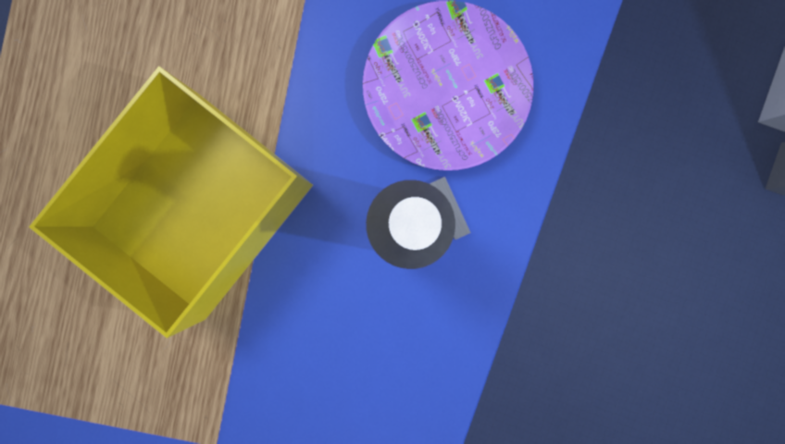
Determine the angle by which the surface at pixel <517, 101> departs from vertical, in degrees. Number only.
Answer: 58
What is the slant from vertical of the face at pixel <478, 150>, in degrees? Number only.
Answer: 59
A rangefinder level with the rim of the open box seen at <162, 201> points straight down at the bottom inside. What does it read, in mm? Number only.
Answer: 71
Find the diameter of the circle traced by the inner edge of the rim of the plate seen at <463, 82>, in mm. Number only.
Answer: 169
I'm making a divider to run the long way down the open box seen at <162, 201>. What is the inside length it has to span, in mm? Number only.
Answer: 173
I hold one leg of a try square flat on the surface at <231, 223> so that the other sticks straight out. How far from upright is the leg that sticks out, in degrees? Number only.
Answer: 0
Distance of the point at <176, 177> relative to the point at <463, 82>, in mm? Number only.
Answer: 315
